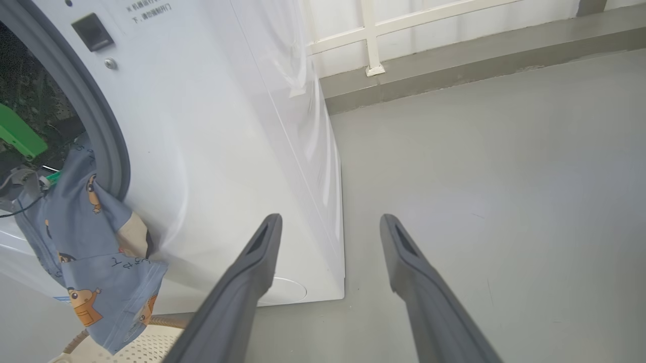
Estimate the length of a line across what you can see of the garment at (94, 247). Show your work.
Physical span: about 19.2 cm
Edge pixels: (54, 185), (145, 326)
Span in the image = sqrt((145 - 54)^2 + (326 - 185)^2) = 168 px
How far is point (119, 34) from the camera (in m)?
0.16
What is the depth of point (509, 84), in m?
0.74
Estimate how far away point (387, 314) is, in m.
0.38
